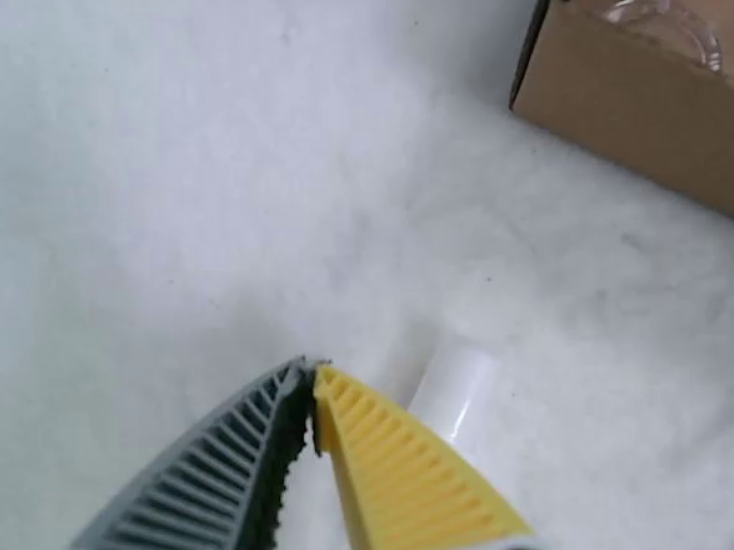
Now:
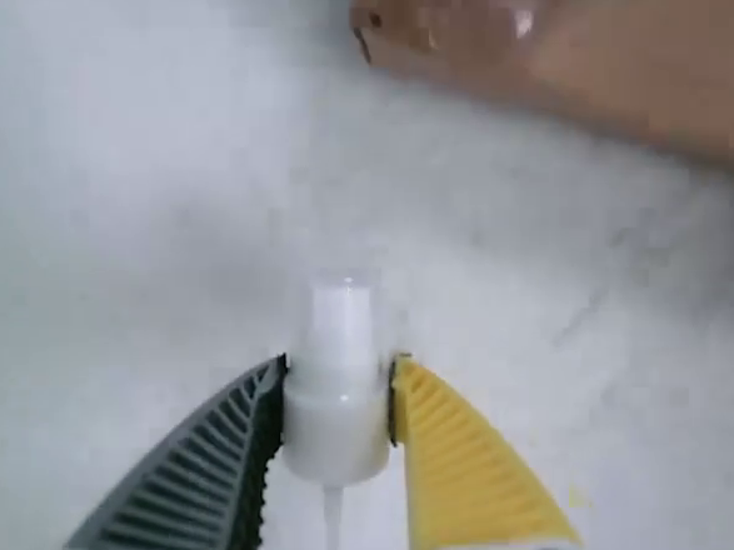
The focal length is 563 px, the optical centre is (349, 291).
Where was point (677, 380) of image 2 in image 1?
out of view
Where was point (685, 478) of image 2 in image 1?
out of view
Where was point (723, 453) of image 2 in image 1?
out of view
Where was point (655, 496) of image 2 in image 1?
out of view
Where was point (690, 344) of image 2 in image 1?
out of view
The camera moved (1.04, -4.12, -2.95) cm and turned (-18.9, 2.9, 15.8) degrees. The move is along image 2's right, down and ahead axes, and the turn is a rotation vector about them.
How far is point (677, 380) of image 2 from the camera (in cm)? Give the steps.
Same point in image 1: out of view, so can't triangulate
Depth by eye ≈ 17.3 cm
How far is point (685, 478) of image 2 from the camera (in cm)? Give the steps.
Same point in image 1: out of view, so can't triangulate
Depth by eye ≈ 18.1 cm
